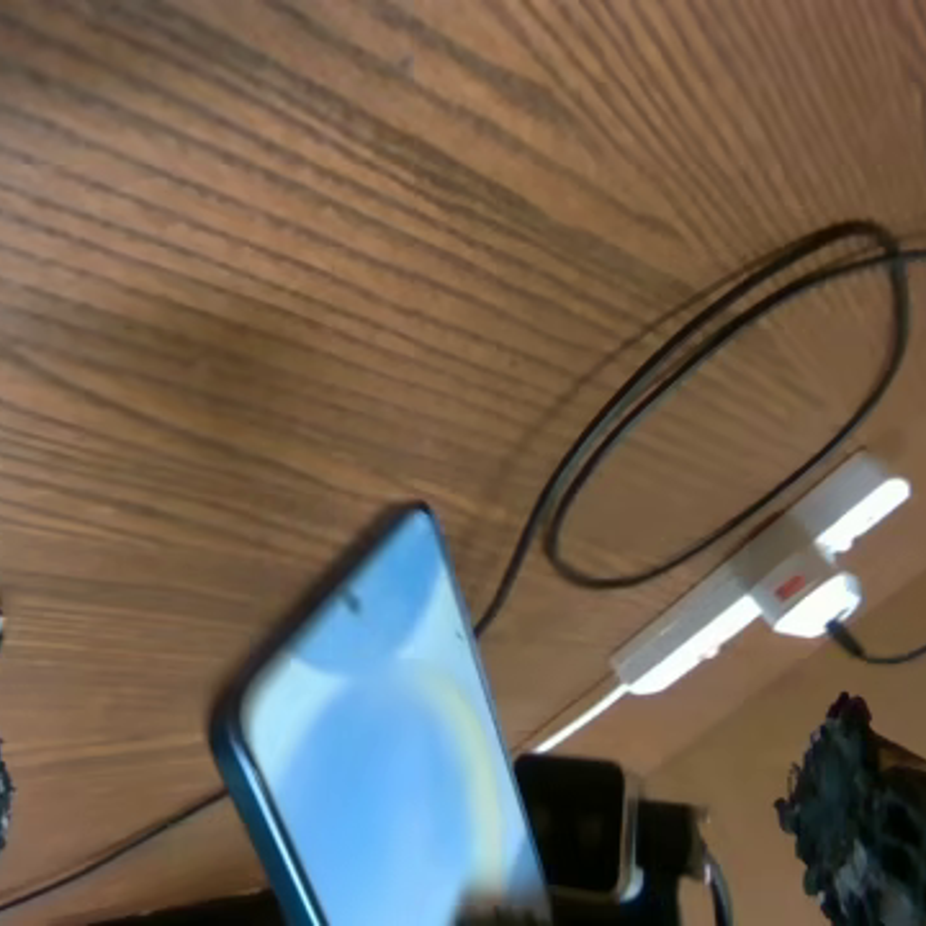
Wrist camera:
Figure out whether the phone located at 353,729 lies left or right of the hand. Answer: left
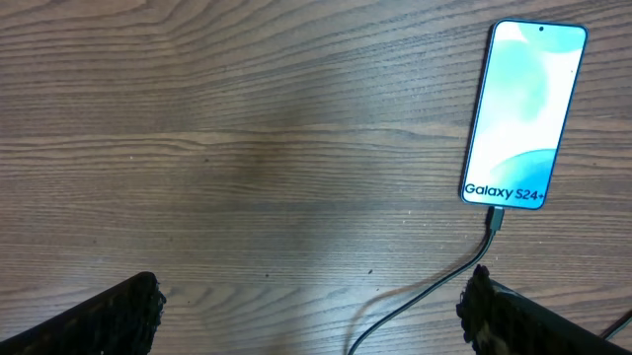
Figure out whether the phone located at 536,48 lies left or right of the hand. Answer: right
